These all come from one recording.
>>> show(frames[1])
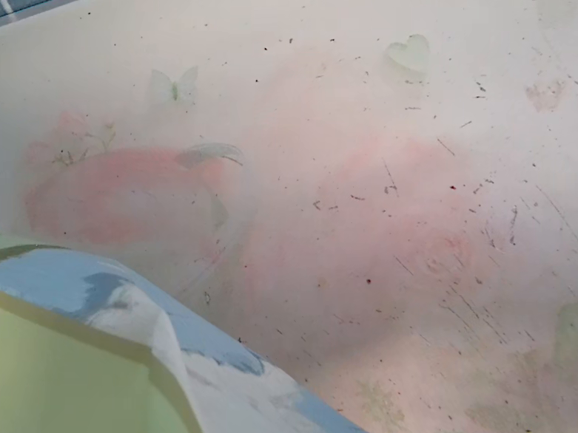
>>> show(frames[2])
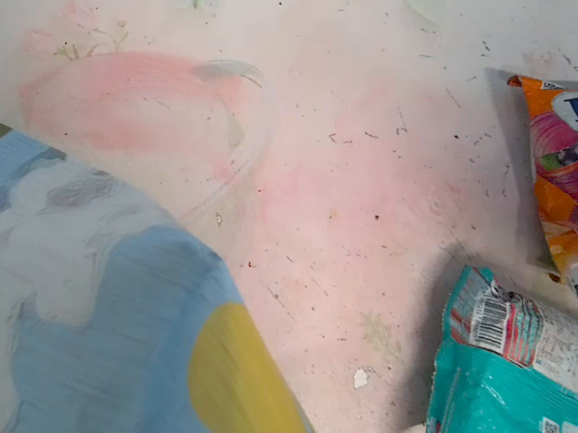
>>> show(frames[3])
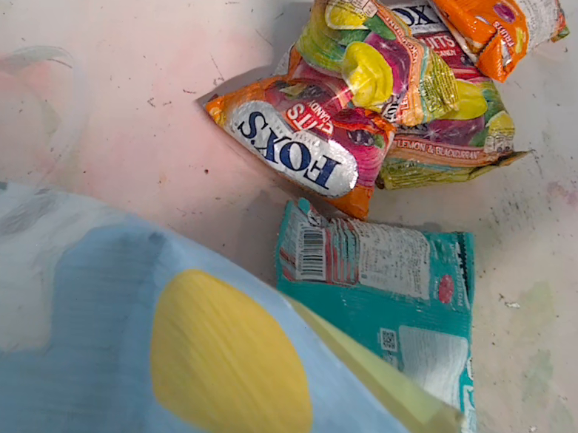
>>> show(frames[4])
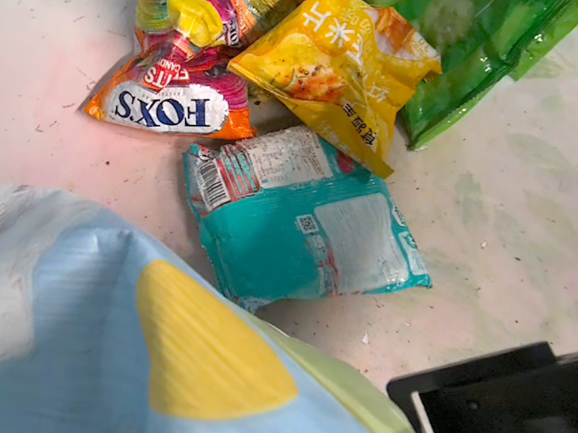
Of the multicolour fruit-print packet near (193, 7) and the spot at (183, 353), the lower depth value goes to the spot at (183, 353).
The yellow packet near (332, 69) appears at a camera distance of 36 centimetres.
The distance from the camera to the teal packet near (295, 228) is 34 centimetres.
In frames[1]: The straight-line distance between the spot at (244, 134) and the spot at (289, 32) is 10 centimetres.
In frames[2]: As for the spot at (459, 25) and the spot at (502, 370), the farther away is the spot at (459, 25).
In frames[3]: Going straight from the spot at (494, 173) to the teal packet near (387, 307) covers 17 centimetres.
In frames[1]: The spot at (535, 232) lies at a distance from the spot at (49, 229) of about 36 centimetres.
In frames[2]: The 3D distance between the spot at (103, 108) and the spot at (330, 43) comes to 19 centimetres.
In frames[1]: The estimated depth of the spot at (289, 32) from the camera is 44 centimetres.
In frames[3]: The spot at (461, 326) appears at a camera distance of 38 centimetres.
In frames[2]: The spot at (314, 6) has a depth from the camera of 42 centimetres.
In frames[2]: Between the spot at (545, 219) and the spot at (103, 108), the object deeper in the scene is the spot at (545, 219).
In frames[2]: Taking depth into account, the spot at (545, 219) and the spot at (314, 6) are 22 centimetres apart.
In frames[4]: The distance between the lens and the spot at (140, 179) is 37 centimetres.
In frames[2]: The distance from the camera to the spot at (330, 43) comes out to 42 centimetres.
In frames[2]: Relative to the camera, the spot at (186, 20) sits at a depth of 38 centimetres.
